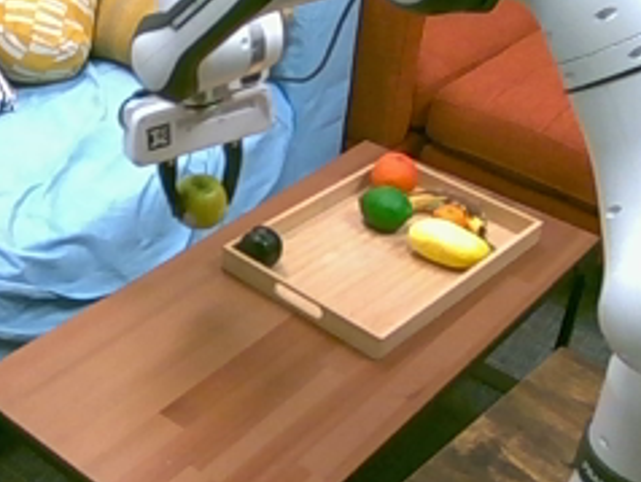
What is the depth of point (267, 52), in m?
1.18
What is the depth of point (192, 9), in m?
1.08
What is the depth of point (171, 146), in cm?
132.7
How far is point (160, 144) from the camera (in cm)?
131.8
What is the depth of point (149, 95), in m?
1.29
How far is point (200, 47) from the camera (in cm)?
108.9
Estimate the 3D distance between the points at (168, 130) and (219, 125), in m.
0.07
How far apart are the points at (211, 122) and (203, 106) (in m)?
0.04
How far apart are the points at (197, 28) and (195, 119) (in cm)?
25.1
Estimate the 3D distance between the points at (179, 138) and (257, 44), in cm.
19.8
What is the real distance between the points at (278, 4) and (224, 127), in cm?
33.6
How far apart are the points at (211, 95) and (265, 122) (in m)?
0.11
